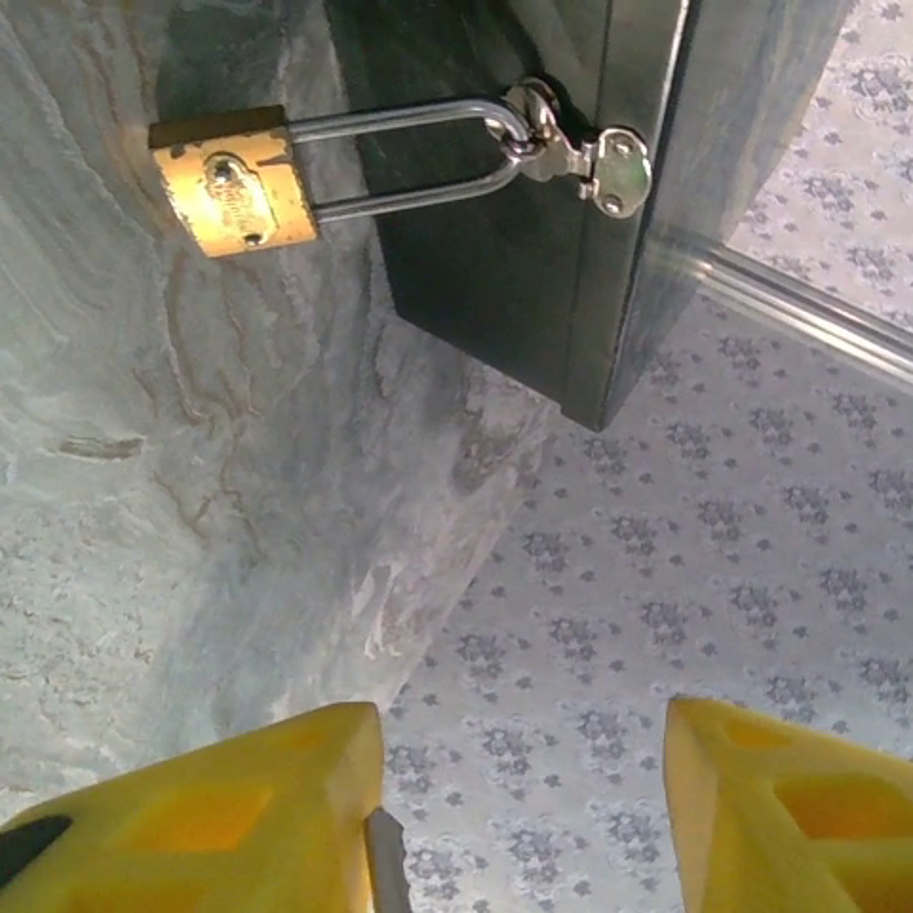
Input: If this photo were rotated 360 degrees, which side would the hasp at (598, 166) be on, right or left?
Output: right
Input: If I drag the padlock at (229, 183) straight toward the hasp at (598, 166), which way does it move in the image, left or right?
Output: right
